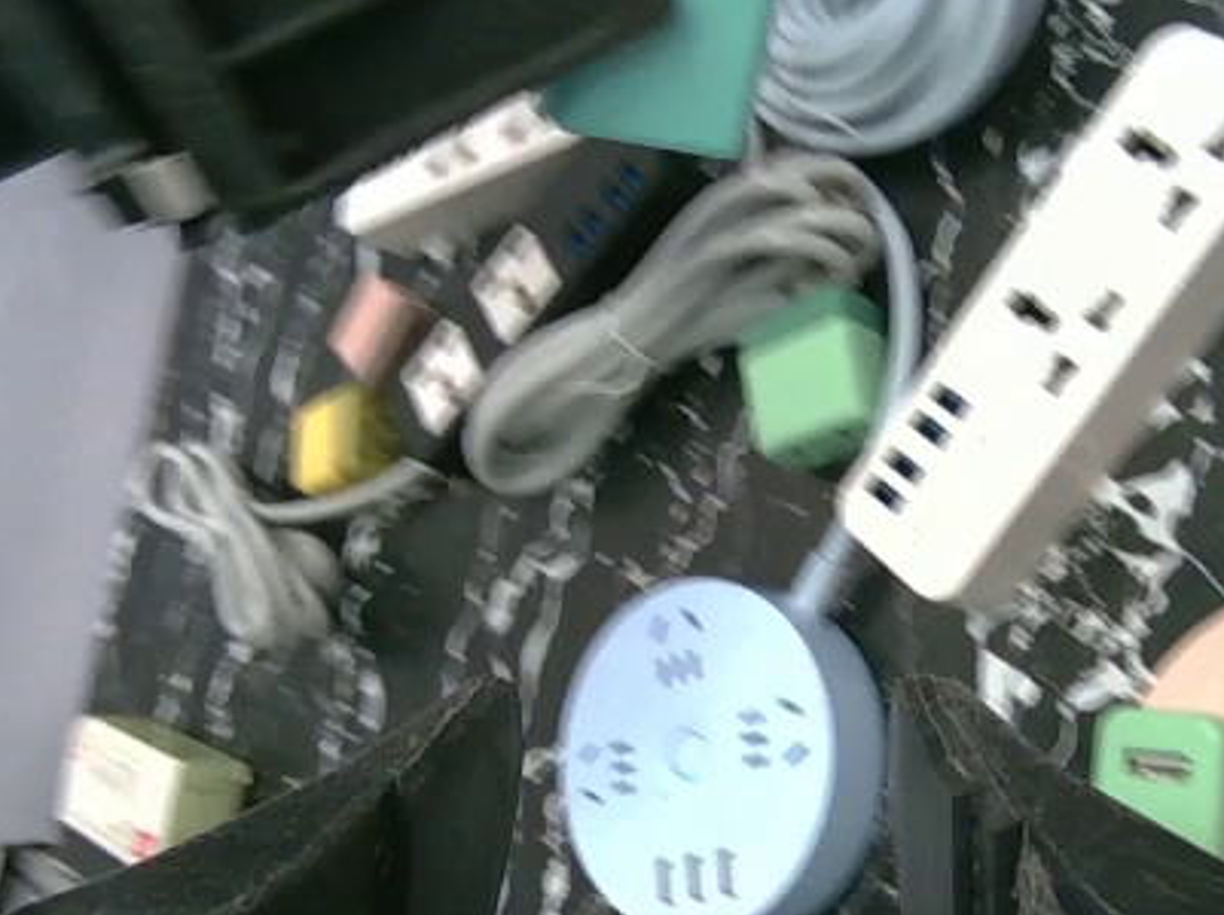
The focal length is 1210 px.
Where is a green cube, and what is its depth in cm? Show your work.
Pixel: (810, 361)
Edge pixels: (811, 291), (811, 468)
Size in the image = 468 - 291 = 177 px
Real size ~ 5.4 cm
Depth = focal length * real size / size in the image = 1210 * 5.4 / 177 = 36.9 cm
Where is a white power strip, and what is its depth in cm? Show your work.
Pixel: (1210, 154)
Edge pixels: (999, 254), (1176, 379)
Size in the image = sqrt((1176 - 999)**2 + (379 - 254)**2) = 217 px
Real size ~ 5.8 cm
Depth = focal length * real size / size in the image = 1210 * 5.8 / 217 = 32.3 cm
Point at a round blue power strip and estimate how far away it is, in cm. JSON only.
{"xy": [721, 718], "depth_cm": 35.8}
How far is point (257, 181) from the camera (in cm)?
18.9
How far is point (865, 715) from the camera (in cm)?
34.8
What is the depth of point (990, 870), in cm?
8.9
